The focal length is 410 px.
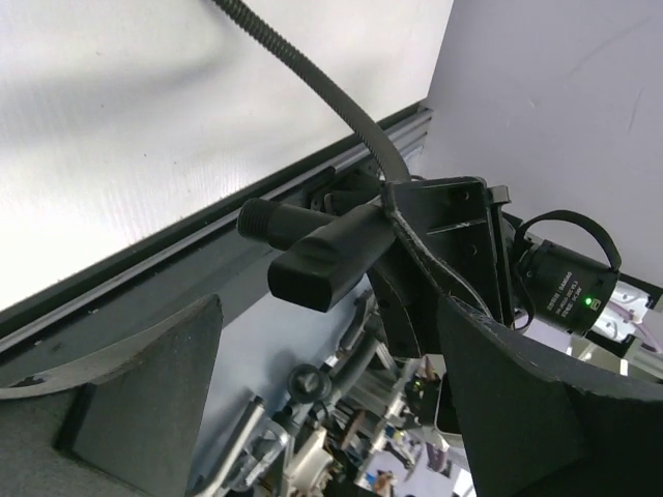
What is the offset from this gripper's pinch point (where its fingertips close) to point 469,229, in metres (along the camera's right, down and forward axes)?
(0.074, -0.031, 0.068)

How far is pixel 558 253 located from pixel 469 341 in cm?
21.8

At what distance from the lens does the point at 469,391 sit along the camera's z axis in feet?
0.37

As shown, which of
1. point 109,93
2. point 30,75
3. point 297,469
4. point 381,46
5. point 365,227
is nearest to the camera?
point 365,227

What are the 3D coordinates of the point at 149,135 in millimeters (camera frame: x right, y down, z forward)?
(-125, -81, 274)

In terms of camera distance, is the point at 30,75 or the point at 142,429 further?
the point at 30,75

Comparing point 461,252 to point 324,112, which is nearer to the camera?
point 461,252

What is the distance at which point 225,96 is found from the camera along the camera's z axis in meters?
0.32

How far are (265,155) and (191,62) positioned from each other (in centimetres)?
12.9

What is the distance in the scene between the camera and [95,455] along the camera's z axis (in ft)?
0.23

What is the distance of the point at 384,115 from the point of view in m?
0.59

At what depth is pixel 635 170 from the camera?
0.64 m

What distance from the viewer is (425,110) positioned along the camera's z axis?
0.76 meters

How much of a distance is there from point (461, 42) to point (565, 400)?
745 millimetres

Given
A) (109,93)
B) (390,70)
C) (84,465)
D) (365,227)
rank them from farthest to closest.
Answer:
1. (390,70)
2. (109,93)
3. (365,227)
4. (84,465)

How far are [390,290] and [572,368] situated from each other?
0.15 m

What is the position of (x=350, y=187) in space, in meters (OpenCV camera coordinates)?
(0.022, -0.090, 0.548)

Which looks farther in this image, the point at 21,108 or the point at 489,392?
the point at 21,108

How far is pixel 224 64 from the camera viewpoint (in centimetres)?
30.1

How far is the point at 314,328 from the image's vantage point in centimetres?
77.2

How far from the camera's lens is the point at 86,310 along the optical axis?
0.975 feet

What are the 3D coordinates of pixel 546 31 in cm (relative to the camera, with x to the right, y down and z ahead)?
(32.4, -34.2, 61.5)

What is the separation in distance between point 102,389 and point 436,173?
2.654 ft

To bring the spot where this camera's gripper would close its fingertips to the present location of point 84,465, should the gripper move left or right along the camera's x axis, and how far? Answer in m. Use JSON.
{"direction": "left", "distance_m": 0.041}

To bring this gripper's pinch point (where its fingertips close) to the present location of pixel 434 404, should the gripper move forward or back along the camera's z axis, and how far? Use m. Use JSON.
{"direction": "forward", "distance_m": 0.103}

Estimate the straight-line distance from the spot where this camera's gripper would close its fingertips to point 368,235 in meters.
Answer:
0.03

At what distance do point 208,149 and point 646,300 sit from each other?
1.592 feet
